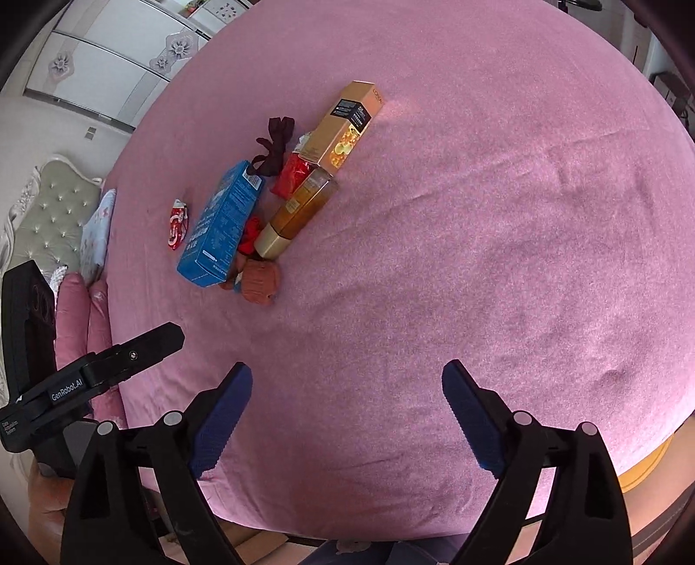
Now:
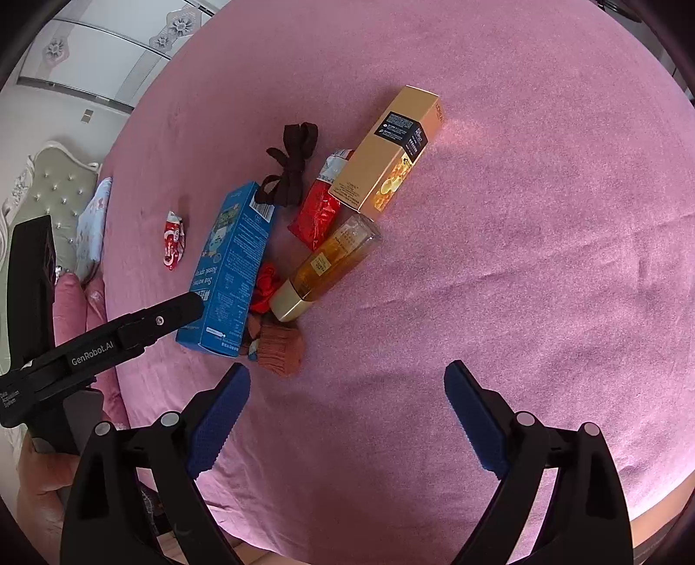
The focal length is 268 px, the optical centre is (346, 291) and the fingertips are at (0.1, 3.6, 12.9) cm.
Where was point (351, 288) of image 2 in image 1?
[317, 225]
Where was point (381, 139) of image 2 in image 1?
[334, 117]
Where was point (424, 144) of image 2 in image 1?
[368, 119]
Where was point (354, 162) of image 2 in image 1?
[316, 134]
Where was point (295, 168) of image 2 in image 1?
[277, 149]
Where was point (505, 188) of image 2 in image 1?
[428, 137]
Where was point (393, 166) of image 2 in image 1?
[343, 133]
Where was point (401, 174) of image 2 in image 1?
[351, 140]
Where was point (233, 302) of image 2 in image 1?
[225, 238]
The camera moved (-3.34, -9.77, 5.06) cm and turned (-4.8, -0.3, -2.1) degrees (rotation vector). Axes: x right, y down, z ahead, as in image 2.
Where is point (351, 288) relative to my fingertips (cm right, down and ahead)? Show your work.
Match in image 1: (317, 225)
Lens distortion: small
Without the rotation = (317, 225) rotated by (4.8, 0.3, 2.1) degrees = (321, 200)
Shift in y = 200 - 288 = -88 px
Pixels from centre = 200 - 291 = -91 px
Depth = (focal length * move down - pixels from centre * move ahead) / shift = (268 * (-9.77) - (-91) * 5.06) / (-88) = (-2618.36 - (-460.46)) / (-88) = -2157.9 / (-88) = 24.5 cm
Right of the camera = (x - centre x) * depth / focal length = (351 - 346) * 24.5 / 268 = 0.5 cm
Down from the camera = (y - centre y) * depth / focal length = (288 - 291) * 24.5 / 268 = -0.3 cm
Offset = (right, down, depth) - fingertips = (0.5, -0.3, 24.5) - (0.1, 3.6, 12.9) = (0.4, -3.9, 11.6) cm
Would closing now pinch that exact spot? no
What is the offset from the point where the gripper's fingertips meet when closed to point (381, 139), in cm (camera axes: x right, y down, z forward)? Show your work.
Match in image 1: (334, 117)
Lens distortion: too large to triangulate
Depth: about 19.1 cm
Right of the camera: about 2.8 cm
Down from the camera: about -12.4 cm
Offset = (right, down, depth) - fingertips = (2.8, -12.4, 19.1) - (0.1, 3.6, 12.9) = (2.7, -16.0, 6.2) cm
Would closing now pinch that exact spot? no
